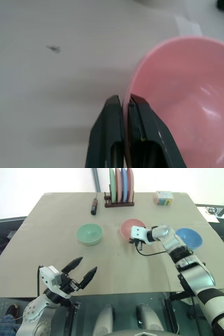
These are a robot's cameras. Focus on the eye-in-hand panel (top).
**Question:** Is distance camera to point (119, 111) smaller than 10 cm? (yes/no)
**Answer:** Yes

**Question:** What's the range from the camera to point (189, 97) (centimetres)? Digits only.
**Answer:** 14.0

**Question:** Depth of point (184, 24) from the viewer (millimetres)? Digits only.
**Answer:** 248

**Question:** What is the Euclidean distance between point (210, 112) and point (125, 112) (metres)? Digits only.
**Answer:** 0.116

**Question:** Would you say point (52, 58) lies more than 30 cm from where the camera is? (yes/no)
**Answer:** No

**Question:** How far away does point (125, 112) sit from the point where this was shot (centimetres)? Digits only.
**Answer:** 7.7

